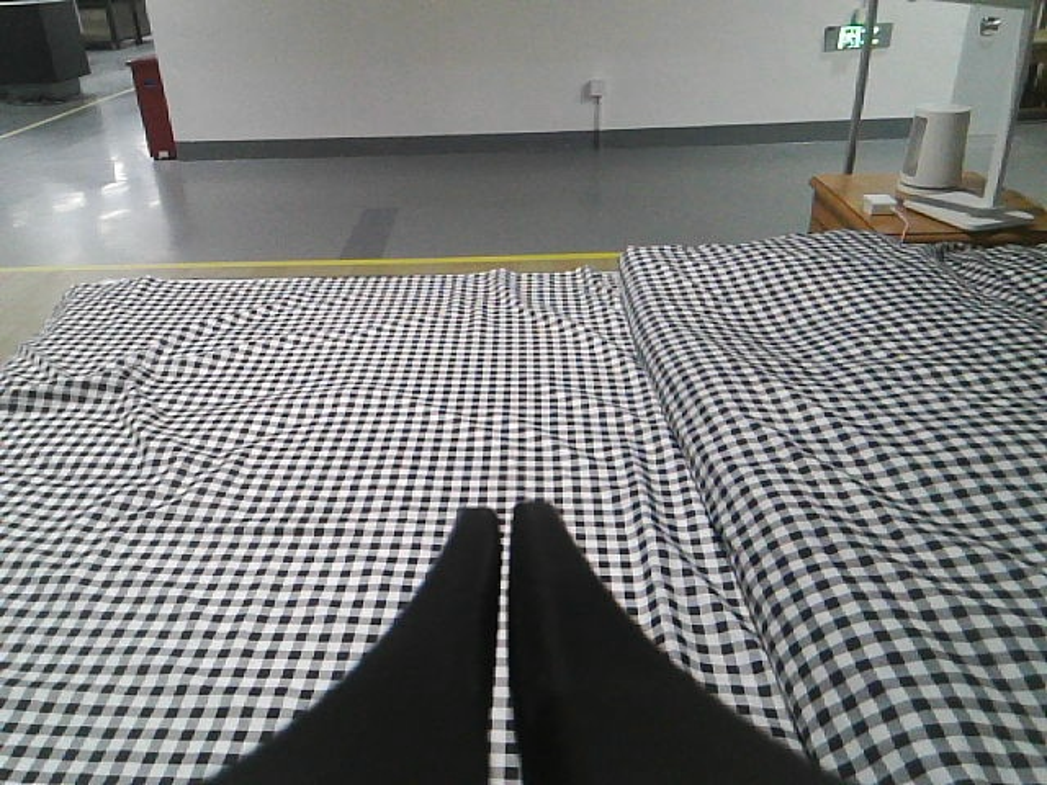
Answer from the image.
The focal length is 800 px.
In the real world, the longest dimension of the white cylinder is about eighteen centimetres.
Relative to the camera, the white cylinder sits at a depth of one hundred eighty centimetres.
